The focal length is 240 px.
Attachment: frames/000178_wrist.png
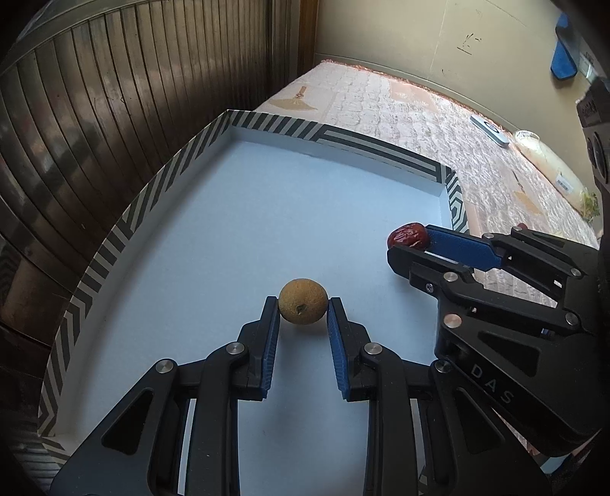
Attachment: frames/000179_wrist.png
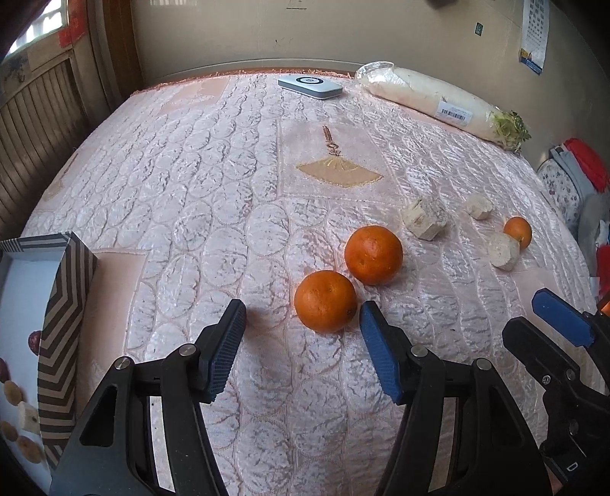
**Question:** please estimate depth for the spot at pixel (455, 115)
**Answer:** Somewhere near 10.4 in.

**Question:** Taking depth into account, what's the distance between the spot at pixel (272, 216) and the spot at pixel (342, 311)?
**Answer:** Close to 3.4 in.

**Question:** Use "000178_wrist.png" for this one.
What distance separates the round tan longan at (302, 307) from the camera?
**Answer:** The round tan longan at (302, 307) sits about 4.3 in away.

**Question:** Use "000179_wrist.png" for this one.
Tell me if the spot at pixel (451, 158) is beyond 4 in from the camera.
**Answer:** Yes.

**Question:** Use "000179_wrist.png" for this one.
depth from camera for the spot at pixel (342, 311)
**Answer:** The depth is 4.2 in.

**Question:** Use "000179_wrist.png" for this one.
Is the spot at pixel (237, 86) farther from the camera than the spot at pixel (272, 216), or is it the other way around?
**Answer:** Probably the spot at pixel (237, 86).

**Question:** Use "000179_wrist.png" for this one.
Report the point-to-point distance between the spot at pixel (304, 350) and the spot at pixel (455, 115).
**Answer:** Roughly 15.1 in in a straight line.

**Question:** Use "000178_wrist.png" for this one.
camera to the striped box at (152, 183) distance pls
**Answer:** Somewhere near 5.5 in.

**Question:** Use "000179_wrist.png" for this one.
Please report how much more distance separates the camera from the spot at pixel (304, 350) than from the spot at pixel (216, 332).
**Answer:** By about 1.1 in.

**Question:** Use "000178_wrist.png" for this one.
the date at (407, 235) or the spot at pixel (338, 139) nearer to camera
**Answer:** The date at (407, 235) is in front.

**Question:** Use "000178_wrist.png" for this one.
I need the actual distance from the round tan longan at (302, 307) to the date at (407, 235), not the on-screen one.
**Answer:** Looks like 3.0 in.

